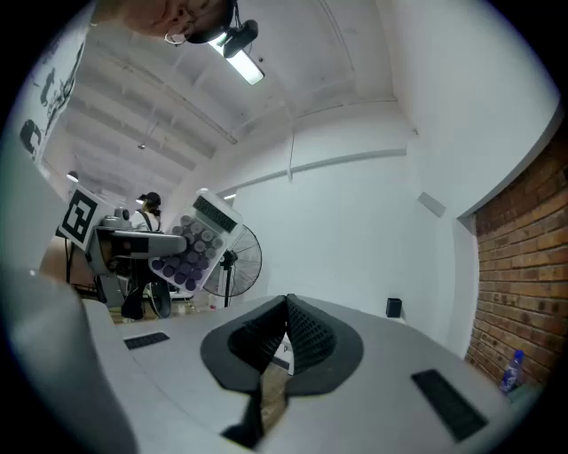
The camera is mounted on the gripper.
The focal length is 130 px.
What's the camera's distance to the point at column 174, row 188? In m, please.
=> 4.547 m.
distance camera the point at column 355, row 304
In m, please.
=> 0.891 m.
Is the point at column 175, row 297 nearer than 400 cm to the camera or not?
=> Yes.
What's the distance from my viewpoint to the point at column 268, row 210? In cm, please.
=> 163.0 cm.
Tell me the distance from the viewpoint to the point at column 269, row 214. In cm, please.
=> 160.4 cm.
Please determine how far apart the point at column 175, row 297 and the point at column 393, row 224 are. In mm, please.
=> 3404 mm.
